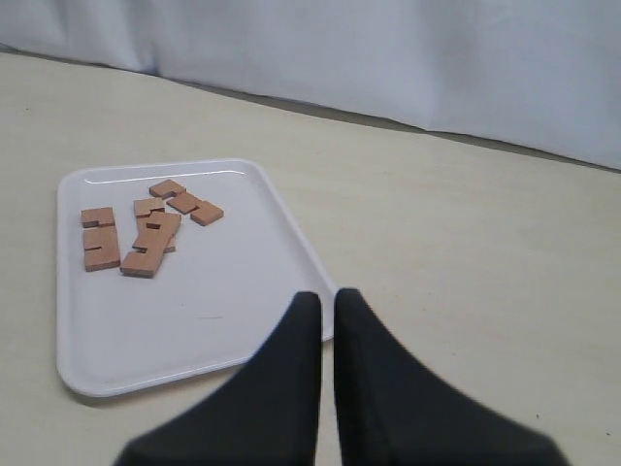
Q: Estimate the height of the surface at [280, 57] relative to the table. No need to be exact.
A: ~0.07m
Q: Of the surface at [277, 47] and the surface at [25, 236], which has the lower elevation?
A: the surface at [25, 236]
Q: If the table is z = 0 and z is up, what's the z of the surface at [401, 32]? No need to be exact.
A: ~0.13m
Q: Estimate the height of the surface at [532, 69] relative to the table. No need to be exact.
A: ~0.12m
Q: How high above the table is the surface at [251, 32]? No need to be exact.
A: ~0.10m
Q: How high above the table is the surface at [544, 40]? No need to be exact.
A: ~0.16m
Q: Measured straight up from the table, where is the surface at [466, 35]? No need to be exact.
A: ~0.15m
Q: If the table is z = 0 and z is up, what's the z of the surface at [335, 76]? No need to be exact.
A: ~0.06m
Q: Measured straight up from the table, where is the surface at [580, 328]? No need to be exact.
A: ~0.00m
